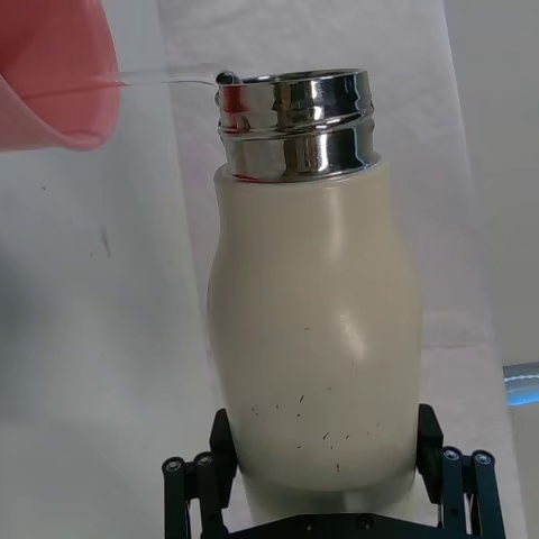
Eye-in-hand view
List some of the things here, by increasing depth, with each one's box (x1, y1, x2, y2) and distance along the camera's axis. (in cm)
clear plastic tube: [18, 64, 238, 100]; 13.2 cm
white cloth: [159, 0, 526, 539]; 49.0 cm

